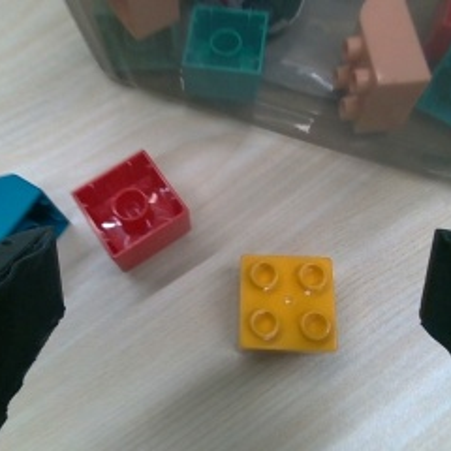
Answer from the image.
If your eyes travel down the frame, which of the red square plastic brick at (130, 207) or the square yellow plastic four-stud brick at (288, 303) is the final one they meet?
The square yellow plastic four-stud brick
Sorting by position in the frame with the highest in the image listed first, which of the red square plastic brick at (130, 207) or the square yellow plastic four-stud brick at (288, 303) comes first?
The red square plastic brick
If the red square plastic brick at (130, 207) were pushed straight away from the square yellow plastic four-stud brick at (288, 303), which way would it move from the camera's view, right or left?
Left
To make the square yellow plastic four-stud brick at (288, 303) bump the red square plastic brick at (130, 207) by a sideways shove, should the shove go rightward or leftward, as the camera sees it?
Leftward
